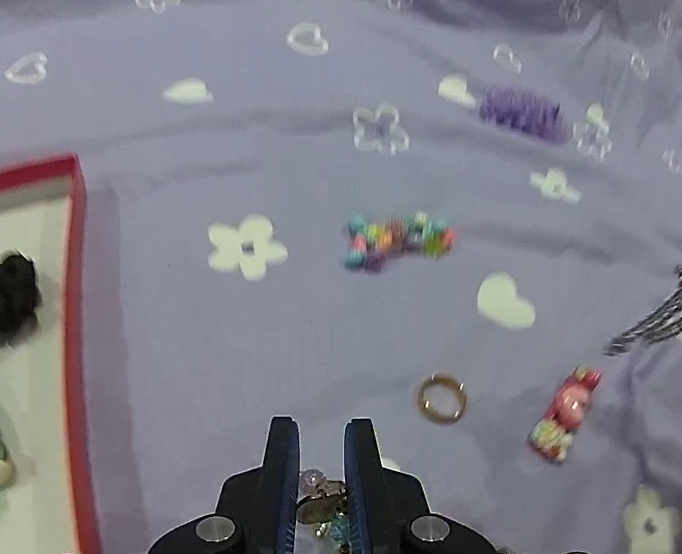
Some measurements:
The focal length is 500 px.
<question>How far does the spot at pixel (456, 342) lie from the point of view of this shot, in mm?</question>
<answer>247 millimetres</answer>
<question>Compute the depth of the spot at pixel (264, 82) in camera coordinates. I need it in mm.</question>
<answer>361 millimetres</answer>
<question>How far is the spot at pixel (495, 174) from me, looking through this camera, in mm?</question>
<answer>349 millimetres</answer>
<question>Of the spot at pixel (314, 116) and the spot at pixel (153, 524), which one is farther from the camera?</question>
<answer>The spot at pixel (314, 116)</answer>
